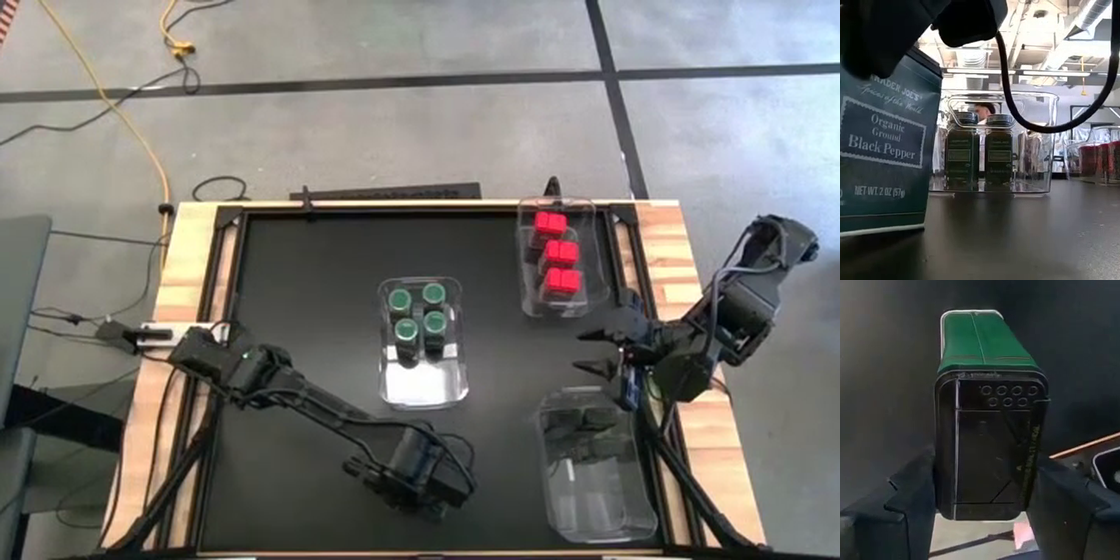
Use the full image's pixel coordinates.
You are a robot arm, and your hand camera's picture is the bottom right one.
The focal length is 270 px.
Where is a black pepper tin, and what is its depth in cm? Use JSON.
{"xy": [990, 411], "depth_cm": 7.5}
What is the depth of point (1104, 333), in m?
0.145
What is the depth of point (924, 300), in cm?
13.6
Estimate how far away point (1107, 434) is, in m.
0.195
